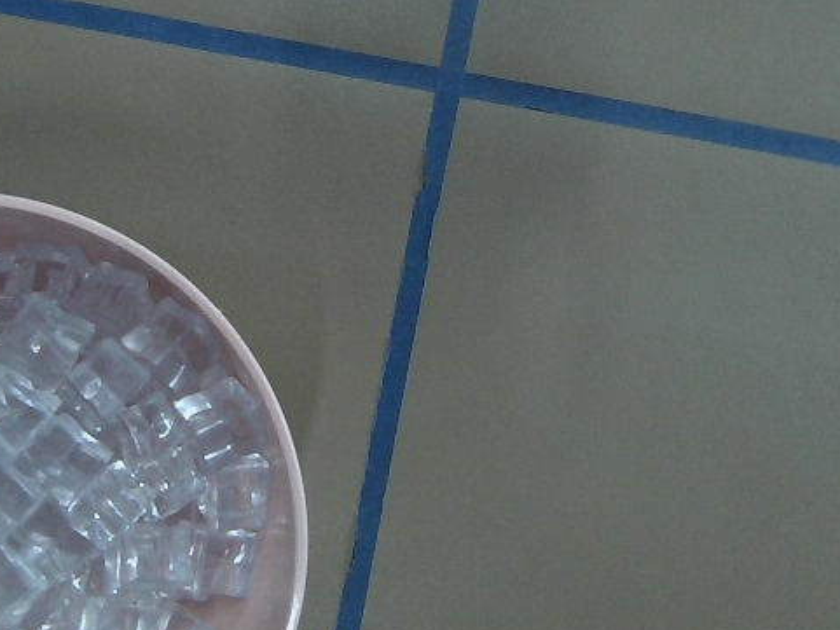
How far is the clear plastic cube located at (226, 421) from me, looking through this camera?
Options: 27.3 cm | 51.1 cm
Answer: 27.3 cm
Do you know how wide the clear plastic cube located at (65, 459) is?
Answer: 2.4 cm
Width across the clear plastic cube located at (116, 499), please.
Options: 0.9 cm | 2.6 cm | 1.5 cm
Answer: 2.6 cm
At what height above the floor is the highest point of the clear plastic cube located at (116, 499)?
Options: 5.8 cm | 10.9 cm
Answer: 5.8 cm
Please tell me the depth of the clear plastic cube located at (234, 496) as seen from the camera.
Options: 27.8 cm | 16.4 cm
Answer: 27.8 cm
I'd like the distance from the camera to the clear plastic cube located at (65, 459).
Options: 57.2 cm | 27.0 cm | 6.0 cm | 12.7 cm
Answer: 27.0 cm
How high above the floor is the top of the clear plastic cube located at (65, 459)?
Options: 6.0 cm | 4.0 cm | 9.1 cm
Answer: 6.0 cm
